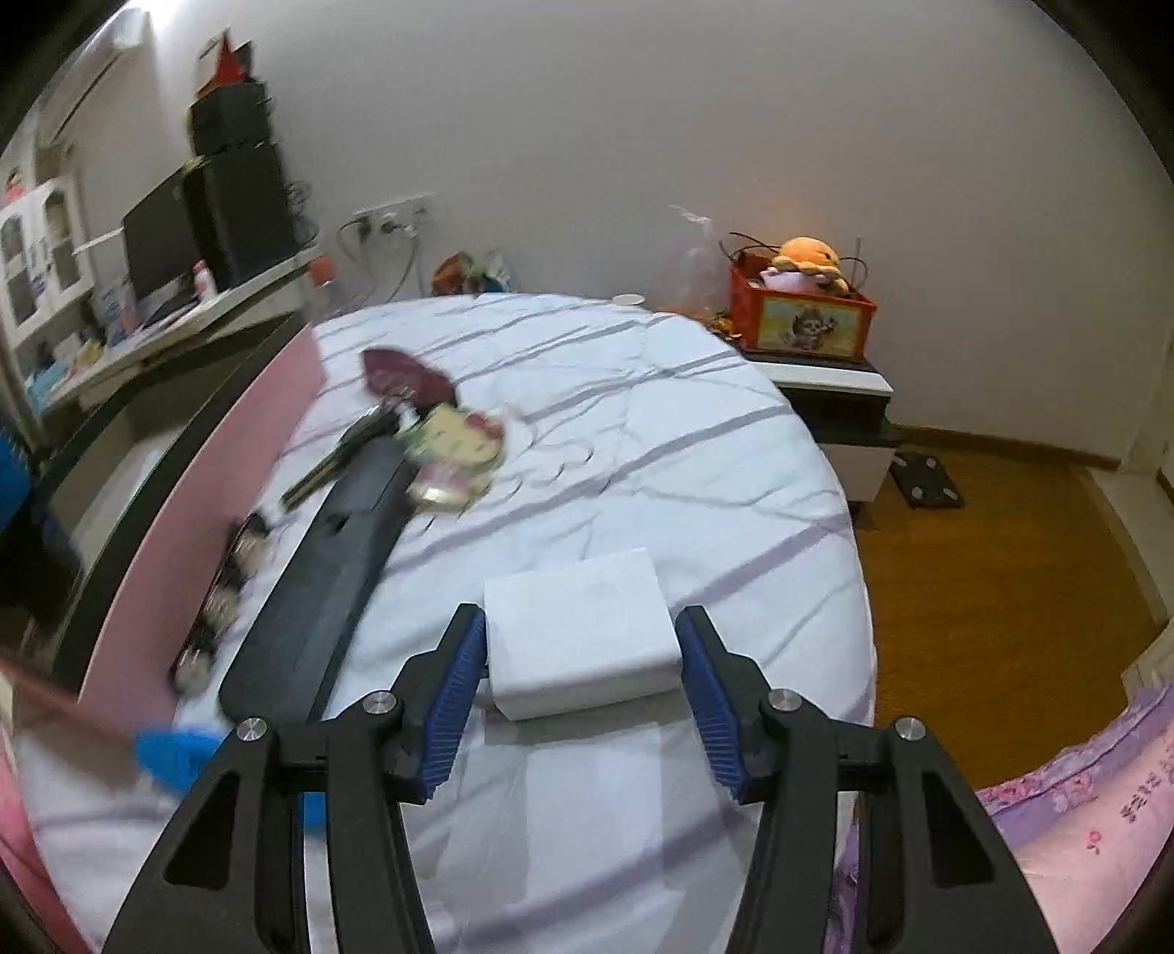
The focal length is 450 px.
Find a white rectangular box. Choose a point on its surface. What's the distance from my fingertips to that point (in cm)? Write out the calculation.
Where the fingertips would meet: pixel (582, 628), depth ≈ 12.9 cm
White rectangular box: pixel (579, 630), depth ≈ 11.0 cm
Ahead = object depth - fingertip depth = 11.0 - 12.9 = -1.9 cm
Right of the fingertips ≈ -0.1 cm
Down from the fingertips ≈ -0.5 cm
Total distance = sqrt(ahead^2 + right^2 + down^2) = sqrt((-1.9)^2 + (-0.1)^2 + (-0.5)^2) = 2.0 cm
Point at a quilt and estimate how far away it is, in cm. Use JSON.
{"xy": [660, 456], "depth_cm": 18.9}
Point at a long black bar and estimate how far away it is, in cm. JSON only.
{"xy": [330, 557], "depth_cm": 14.7}
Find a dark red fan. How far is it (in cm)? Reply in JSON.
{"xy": [403, 374], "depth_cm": 23.7}
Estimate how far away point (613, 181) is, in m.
0.878
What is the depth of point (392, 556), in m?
0.160
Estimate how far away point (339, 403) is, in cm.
25.6
